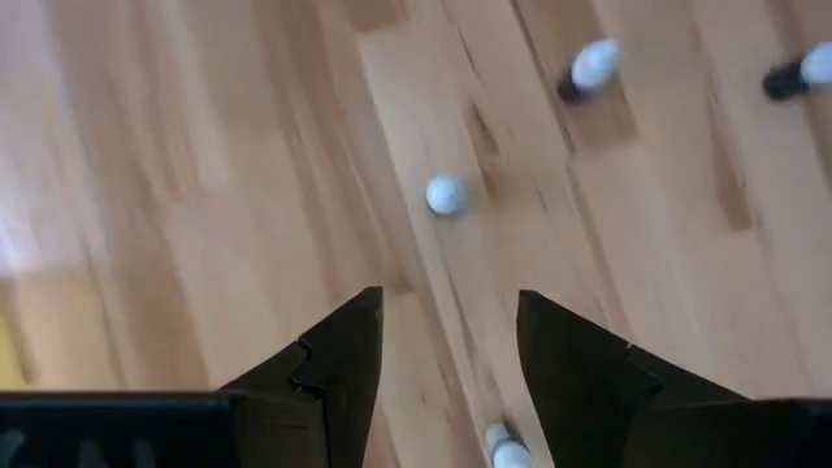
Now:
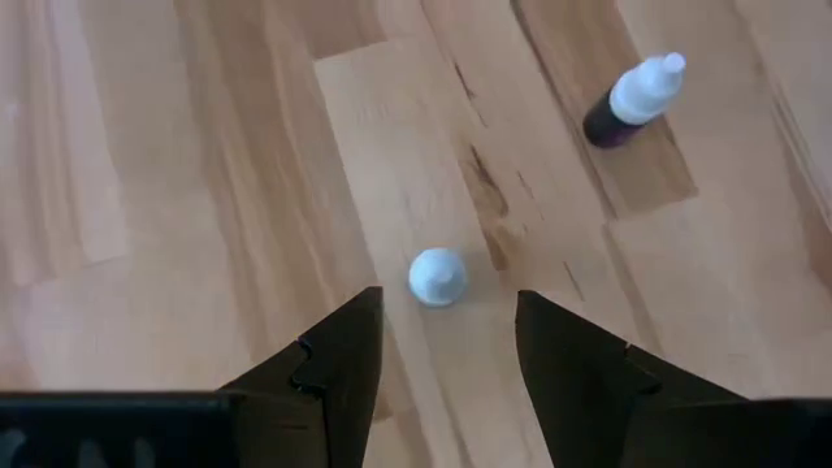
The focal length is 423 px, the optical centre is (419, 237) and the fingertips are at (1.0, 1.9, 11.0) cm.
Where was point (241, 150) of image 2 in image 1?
[304, 105]
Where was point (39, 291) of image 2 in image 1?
[174, 210]
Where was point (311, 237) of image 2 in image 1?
[358, 171]
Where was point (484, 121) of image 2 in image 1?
[483, 83]
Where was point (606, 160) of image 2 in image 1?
[572, 112]
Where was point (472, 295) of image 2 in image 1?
[471, 209]
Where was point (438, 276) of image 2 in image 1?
[446, 195]
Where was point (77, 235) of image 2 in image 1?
[193, 165]
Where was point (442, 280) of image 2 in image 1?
[449, 197]
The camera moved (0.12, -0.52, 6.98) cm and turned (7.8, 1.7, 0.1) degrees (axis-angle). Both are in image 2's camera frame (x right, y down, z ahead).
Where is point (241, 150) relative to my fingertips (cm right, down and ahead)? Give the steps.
In image 1: (304, 105)
Lens distortion: small
Without the rotation = (304, 105) rotated by (-7.8, -1.7, -0.1) degrees = (294, 165)
Parallax in x = 294 - 241 = 53 px
Pixels from centre = 294 - 419 = -125 px
Depth = (focal length × move right - pixels from centre × move ahead) / parallax = (423 × 0.12 - (-125) × 6.98) / 53 = (50.76 - (-872.5)) / 53 = 923.26 / 53 = 17.4 cm
Right of the camera = (x - centre x) × depth / focal length = (241 - 419) × 17.4 / 423 = -7.3 cm
Down from the camera = (y - centre y) × depth / focal length = (150 - 237) × 17.4 / 423 = -3.6 cm
Offset = (right, down, depth) - fingertips = (-7.3, -3.6, 17.4) - (1.0, 1.9, 11.0) = (-8.3, -5.5, 6.4) cm
Between the fingers? no
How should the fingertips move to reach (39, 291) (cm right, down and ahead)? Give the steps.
In image 1: (174, 210)
Lens distortion: small
Without the rotation = (174, 210) rotated by (-7.8, -1.7, -0.1) degrees = (157, 268)
Parallax in x = 157 - 39 = 118 px
Pixels from centre = 157 - 419 = -262 px
Depth = (focal length × move right - pixels from centre × move ahead) / parallax = (423 × 0.12 - (-262) × 6.98) / 118 = (50.76 - (-1828.76)) / 118 = 1879.52 / 118 = 15.9 cm
Right of the camera ≈ -14.5 cm
Down from the camera ≈ 2.1 cm
Offset = (right, down, depth) - fingertips = (-14.5, 2.1, 15.9) - (1.0, 1.9, 11.0) = (-15.5, 0.2, 4.9) cm
Between the fingers? no
